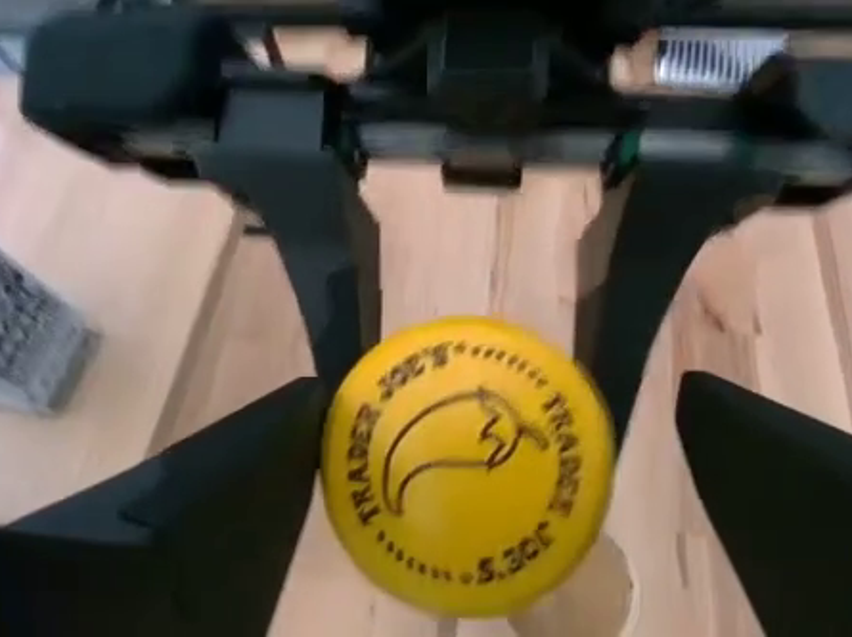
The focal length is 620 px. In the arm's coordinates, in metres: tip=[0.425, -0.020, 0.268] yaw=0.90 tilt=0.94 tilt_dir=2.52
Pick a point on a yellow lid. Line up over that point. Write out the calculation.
Yellow lid: pixel (466, 465)
Spot straight below the gripper: (508, 406)
Offset right in the image ~ -0.007 m
Offset up in the image ~ -0.013 m
Image right, in the arm's axes = (cos(yaw), sin(yaw)) = (cos(0.90), sin(0.90)) = (0.622, 0.783)
Image up, in the arm's axes = (-sin(yaw), cos(yaw)) = (-0.783, 0.622)
Move = offset right * image right + offset up * image up = -0.007 * (0.622, 0.783) + (-0.013) * (-0.783, 0.622) = (0.006, -0.014) m
Goal = tip + move = (0.425, -0.020) + (0.006, -0.014) = (0.431, -0.034) m
Distance to move = sqrt(0.006**2 + (-0.014)**2) = 0.015 m
Lined up to begin with (within 0.02 m)? 0.015 < 0.02, so yes
